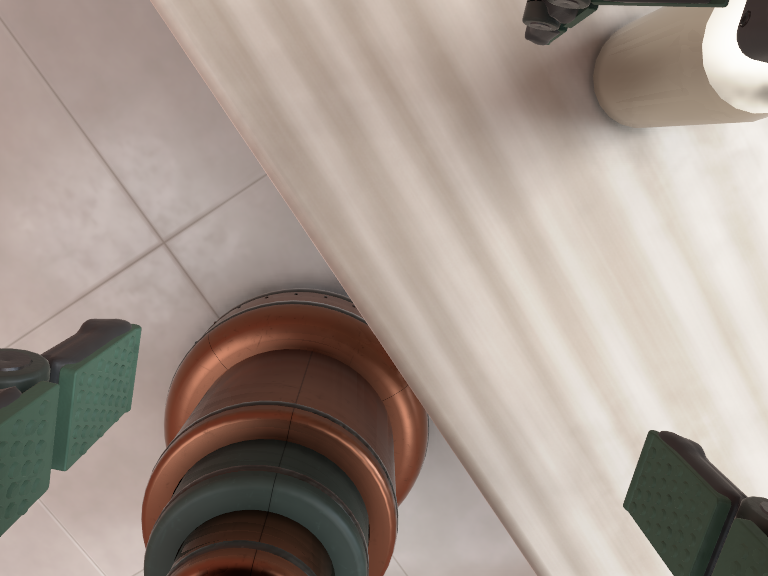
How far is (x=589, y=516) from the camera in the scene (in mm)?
530

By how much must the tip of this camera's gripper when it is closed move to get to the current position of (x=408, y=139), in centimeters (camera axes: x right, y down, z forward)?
(1.6, -14.6, 28.8)

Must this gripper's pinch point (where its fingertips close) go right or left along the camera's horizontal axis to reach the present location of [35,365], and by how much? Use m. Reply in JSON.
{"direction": "left", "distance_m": 0.072}

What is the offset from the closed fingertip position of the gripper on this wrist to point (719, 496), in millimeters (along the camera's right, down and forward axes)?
(73, 11, -30)

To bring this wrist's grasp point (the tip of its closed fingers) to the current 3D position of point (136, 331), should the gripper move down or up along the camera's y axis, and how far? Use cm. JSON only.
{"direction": "up", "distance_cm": 2.4}

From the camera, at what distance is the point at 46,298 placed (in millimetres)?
1293

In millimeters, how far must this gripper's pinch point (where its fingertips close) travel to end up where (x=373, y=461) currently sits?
747

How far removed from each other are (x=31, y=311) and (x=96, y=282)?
158mm

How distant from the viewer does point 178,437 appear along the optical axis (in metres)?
0.886

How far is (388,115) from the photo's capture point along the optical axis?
0.451m

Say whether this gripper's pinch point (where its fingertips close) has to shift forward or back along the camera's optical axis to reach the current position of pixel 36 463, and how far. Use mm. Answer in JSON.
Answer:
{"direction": "back", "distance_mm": 49}

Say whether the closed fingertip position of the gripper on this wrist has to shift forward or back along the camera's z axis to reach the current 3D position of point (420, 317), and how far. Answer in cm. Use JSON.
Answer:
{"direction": "forward", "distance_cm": 32.1}

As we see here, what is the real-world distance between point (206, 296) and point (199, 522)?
609 mm

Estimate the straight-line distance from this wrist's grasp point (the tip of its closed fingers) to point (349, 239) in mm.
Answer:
315

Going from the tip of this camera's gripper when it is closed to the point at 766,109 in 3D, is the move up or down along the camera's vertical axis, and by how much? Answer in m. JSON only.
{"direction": "up", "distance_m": 0.126}

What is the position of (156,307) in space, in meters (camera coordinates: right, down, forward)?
(-0.484, 0.041, 1.300)

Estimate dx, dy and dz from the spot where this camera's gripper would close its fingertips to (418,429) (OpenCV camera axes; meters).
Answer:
(0.064, 0.234, 0.998)

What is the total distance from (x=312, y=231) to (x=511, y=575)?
1.279 metres

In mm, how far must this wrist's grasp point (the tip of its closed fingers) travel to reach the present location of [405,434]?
1019

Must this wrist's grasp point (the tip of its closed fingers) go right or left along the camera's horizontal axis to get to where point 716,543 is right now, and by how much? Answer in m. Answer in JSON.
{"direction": "right", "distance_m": 0.073}
